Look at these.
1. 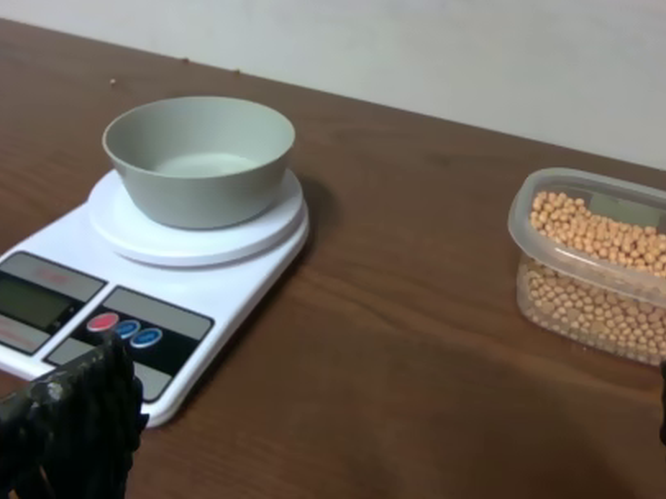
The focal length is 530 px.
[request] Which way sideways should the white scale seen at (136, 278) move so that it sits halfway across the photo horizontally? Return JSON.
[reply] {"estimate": "right"}
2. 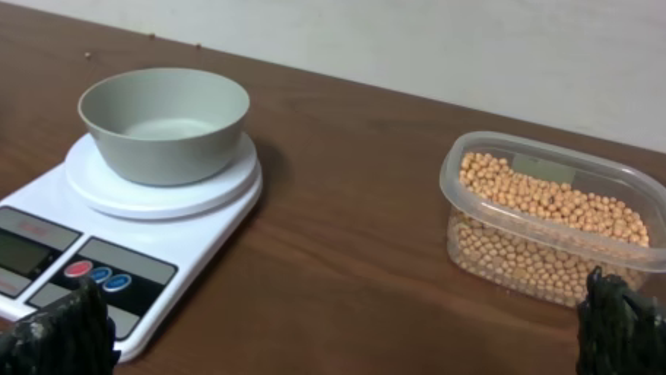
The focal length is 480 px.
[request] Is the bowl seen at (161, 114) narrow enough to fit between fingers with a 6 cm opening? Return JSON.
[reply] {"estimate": false}
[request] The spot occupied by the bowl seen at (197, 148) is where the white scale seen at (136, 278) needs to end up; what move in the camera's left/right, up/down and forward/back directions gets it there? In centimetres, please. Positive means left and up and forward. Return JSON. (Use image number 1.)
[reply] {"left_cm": -0.6, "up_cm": 8.4, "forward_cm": 8.2}
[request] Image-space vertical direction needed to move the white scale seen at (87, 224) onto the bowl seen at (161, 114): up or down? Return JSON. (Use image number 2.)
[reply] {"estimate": "up"}
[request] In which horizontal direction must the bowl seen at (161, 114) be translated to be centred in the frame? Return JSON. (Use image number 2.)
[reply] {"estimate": "right"}
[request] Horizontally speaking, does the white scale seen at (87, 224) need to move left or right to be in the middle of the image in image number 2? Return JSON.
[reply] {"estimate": "right"}
